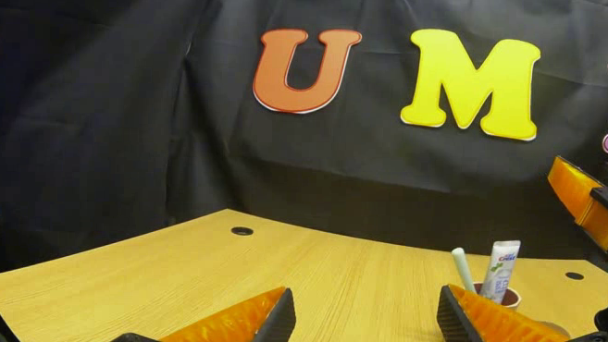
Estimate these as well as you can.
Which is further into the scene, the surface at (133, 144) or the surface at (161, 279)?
the surface at (133, 144)
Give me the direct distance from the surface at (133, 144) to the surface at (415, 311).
78 cm
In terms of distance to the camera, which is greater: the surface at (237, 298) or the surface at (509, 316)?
the surface at (237, 298)
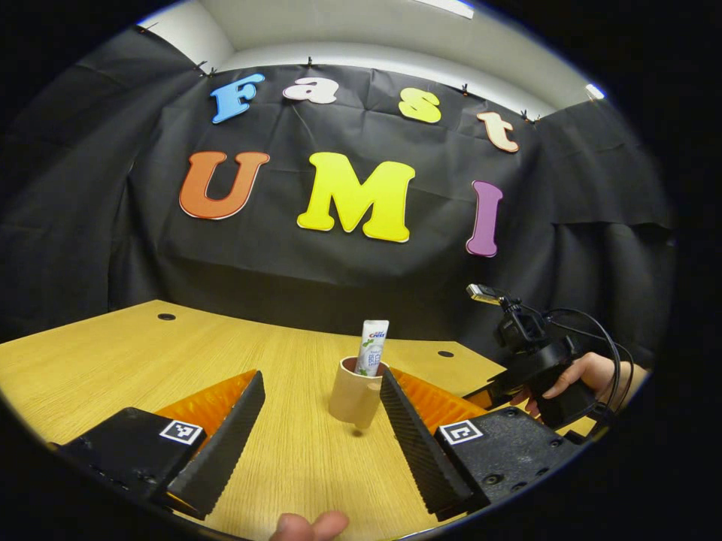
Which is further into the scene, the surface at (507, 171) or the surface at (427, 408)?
the surface at (507, 171)
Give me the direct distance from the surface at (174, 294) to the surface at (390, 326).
73 cm
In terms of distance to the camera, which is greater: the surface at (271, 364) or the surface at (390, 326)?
the surface at (390, 326)
